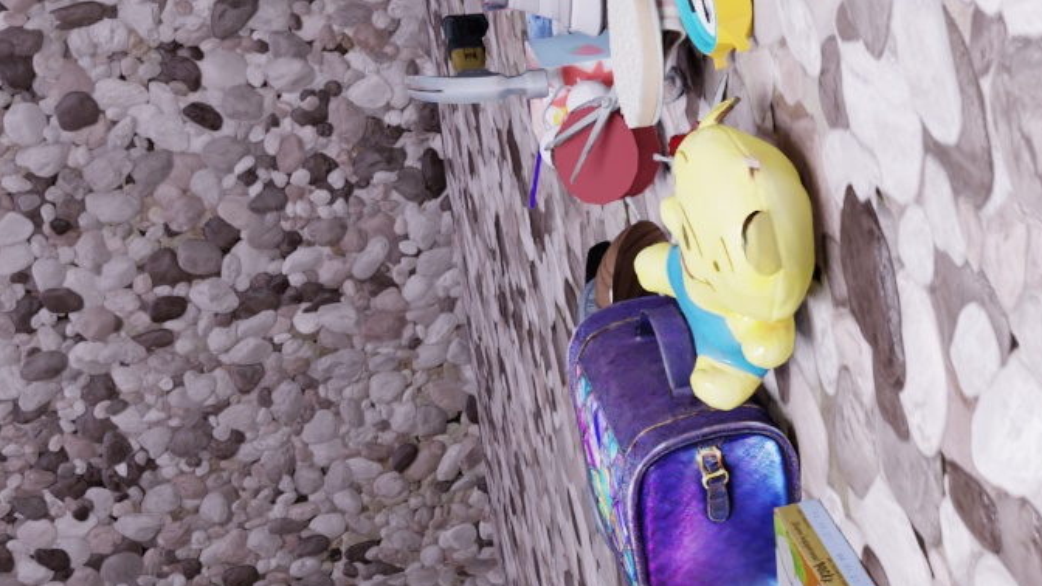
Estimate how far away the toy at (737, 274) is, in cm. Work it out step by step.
Opposite edges: (778, 149), (693, 395)
True size parallel to the image plane ≈ 16.8 cm
Size in pixels = √((778 - 693)² + (395 - 149)²) = 260 px
Focal length ≈ 1420 px
Distance = focal length × true size / size in pixels = 1420 × 16.8 / 260 = 91.8 cm
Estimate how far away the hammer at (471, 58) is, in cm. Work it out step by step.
Opposite edges: (405, 83), (553, 70)
True size parallel to the image plane ≈ 13.8 cm
Size in pixels = √((553 - 405)² + (83 - 70)²) = 149 px
Distance = focal length × true size / size in pixels = 1420 × 13.8 / 149 = 131.5 cm
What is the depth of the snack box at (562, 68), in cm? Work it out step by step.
Opposite edges: (532, 21), (550, 144)
True size parallel to the image plane ≈ 11.3 cm
Size in pixels = √((550 - 532)² + (144 - 21)²) = 124 px
Distance = focal length × true size / size in pixels = 1420 × 11.3 / 124 = 129.4 cm
